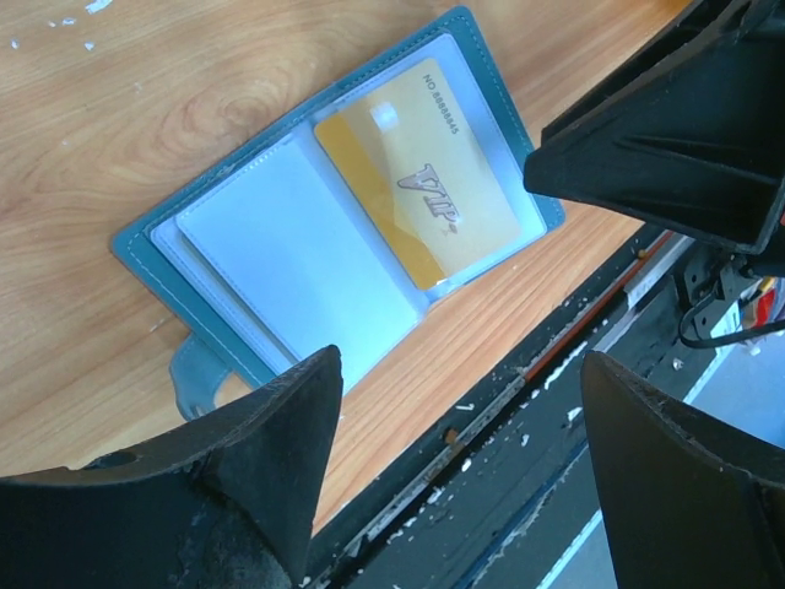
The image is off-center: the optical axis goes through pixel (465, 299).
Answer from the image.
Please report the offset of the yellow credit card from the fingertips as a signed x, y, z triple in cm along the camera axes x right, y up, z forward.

(-2.5, 7.9, 6.0)

